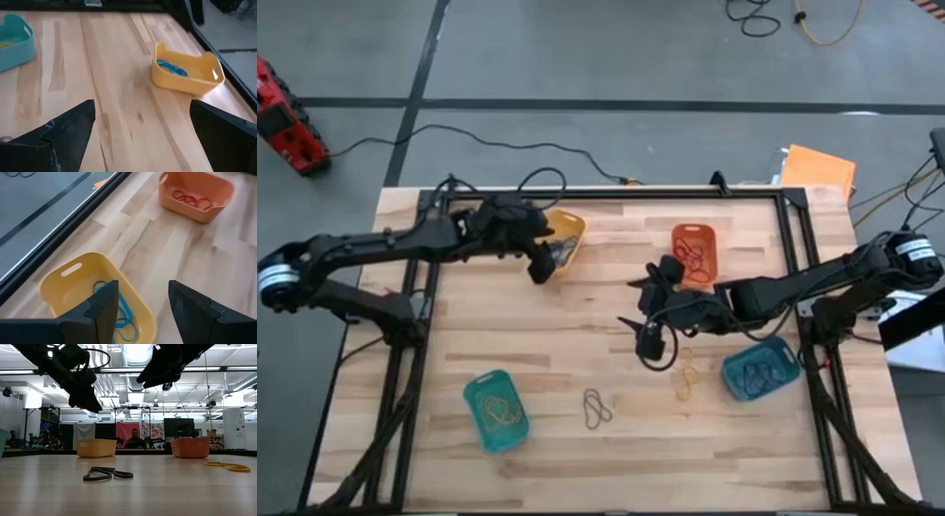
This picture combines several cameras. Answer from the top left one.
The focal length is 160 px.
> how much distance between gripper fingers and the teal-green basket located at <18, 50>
303mm.
